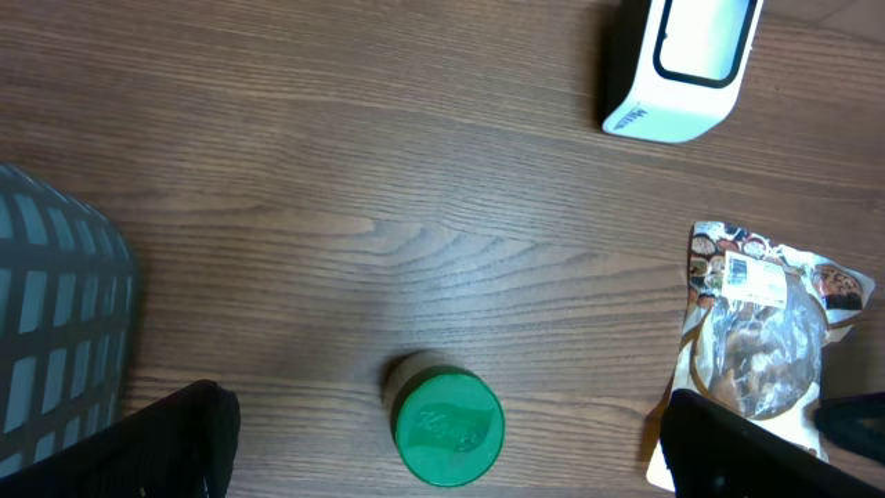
Aligning the TCP with the white barcode scanner at (x=681, y=40) requires a shift to the right.
Measured along the approach axis, the fingertips are short of the white barcode scanner at (x=681, y=40) by 28.9 cm.
